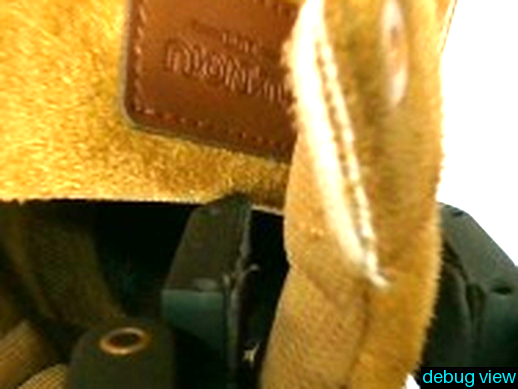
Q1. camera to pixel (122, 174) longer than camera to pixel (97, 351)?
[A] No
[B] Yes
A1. B

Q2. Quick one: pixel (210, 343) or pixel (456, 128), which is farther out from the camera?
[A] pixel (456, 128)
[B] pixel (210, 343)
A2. A

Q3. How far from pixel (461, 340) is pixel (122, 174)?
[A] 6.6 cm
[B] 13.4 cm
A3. A

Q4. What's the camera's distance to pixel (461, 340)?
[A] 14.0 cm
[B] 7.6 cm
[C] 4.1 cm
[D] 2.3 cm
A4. B

